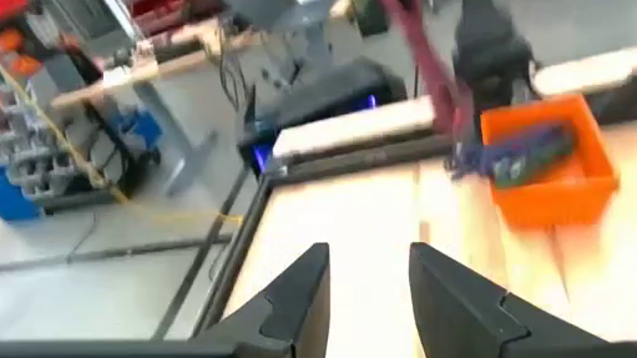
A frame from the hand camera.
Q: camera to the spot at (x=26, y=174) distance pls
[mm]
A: 2950 mm
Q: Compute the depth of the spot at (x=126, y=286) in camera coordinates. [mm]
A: 2134 mm
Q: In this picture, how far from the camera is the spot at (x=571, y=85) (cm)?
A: 57.8 cm
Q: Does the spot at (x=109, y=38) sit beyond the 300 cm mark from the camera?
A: Yes
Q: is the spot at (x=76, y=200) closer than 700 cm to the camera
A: Yes
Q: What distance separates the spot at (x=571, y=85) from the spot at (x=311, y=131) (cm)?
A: 44.2 cm
